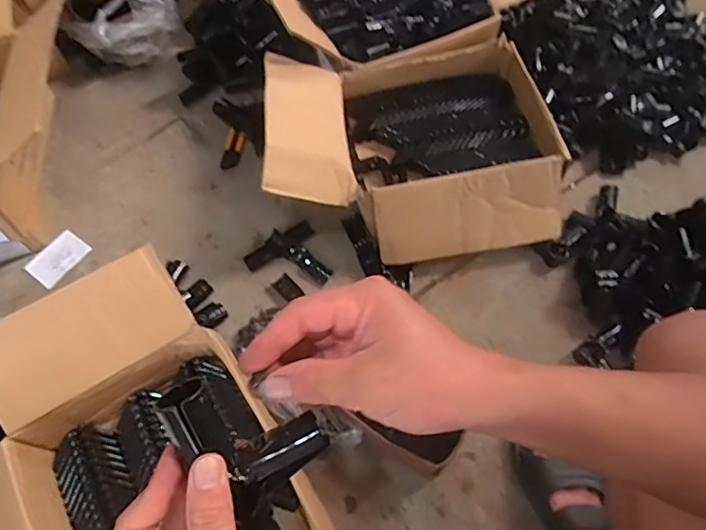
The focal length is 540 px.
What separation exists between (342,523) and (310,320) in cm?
53.5

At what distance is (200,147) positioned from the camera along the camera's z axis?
103.8 centimetres

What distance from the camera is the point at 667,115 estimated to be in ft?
3.231

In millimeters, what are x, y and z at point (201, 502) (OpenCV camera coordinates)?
(-82, 128, 298)

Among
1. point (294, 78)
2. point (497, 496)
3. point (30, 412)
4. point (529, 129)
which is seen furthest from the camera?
point (529, 129)

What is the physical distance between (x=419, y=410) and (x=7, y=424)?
0.618 m

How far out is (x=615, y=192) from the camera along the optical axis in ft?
3.094

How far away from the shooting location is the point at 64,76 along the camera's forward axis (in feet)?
3.731

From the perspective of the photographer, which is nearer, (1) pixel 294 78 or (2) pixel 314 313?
(2) pixel 314 313

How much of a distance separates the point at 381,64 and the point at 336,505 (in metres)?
0.711

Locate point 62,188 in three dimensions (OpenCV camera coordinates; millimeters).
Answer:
(-544, -144, 996)

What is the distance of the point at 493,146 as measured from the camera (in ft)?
3.034

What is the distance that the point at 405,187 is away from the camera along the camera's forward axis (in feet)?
2.744

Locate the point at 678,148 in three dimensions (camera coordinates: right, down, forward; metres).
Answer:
(0.605, -0.217, 1.010)

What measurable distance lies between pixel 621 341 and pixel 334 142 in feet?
1.735

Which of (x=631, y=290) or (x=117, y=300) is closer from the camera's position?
(x=117, y=300)

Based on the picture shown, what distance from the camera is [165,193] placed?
995 mm

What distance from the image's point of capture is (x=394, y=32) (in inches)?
37.86

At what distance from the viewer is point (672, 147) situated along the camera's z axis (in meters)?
1.009

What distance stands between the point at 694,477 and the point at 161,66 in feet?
3.782

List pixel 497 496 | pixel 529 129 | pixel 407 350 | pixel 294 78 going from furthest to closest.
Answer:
1. pixel 529 129
2. pixel 294 78
3. pixel 497 496
4. pixel 407 350

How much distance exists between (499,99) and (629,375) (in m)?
0.757
